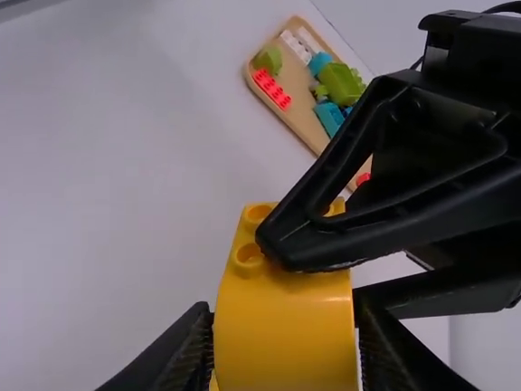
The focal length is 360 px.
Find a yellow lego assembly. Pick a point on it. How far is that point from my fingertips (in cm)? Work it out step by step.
Where the fingertips would meet: pixel (286, 320), depth ≈ 9.5 cm
Yellow lego assembly: pixel (286, 355), depth ≈ 7.6 cm
Ahead = object depth - fingertip depth = 7.6 - 9.5 = -1.9 cm
Right of the fingertips ≈ 0.0 cm
Down from the fingertips ≈ 0.1 cm
Total distance = √(ahead² + right² + down²) = √((-1.9)² + 0.0² + 0.1²) = 1.9 cm
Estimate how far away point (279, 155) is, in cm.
45.7
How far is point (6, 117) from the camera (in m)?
0.264
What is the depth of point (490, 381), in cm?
49.0
